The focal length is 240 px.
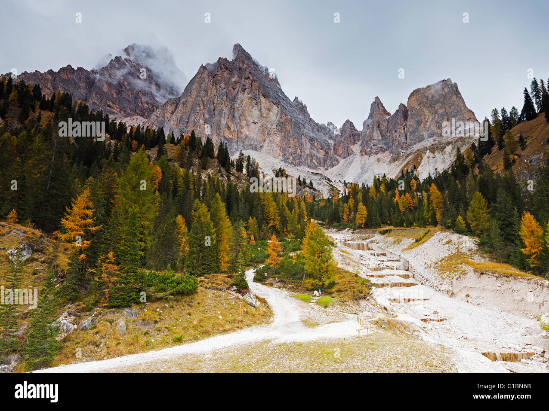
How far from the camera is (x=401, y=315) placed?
30.1 m

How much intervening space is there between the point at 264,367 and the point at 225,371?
1.91 meters

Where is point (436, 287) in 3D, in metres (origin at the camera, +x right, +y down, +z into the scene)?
(28.62, 14.64, 42.54)

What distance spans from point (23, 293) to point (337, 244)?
69784 millimetres

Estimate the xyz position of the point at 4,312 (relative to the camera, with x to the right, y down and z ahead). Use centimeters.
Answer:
(-1575, 627, 1388)

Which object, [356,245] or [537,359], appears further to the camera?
[356,245]

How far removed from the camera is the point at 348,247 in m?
79.5

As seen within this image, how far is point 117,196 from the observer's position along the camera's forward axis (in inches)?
1286

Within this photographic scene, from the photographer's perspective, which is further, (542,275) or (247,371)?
(542,275)

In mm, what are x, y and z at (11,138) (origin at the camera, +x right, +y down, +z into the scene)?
(-57064, -14594, 51574)

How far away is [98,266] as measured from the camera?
22.8 m

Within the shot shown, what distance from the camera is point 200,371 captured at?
11.4 meters

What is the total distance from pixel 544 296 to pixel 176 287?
132ft

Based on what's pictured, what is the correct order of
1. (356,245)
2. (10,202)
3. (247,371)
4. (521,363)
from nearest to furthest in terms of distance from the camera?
(247,371) → (521,363) → (10,202) → (356,245)

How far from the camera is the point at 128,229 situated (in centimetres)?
2170

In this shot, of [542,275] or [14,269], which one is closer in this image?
[14,269]

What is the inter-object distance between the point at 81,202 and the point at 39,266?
7.56 m

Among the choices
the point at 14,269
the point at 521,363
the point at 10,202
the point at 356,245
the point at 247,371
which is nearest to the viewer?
the point at 247,371

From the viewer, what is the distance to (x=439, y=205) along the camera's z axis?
7896 centimetres

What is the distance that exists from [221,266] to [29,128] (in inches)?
3104

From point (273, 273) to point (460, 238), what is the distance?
42.9 metres

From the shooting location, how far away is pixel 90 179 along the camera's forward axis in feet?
97.8

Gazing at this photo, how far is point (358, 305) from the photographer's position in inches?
1180
